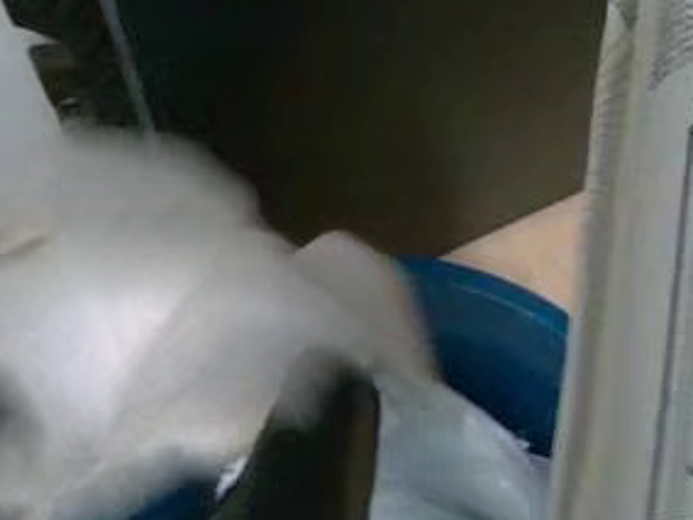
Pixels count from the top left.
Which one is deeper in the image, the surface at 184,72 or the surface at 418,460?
the surface at 418,460
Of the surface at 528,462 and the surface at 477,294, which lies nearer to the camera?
the surface at 477,294
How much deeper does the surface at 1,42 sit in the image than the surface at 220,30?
12.4cm
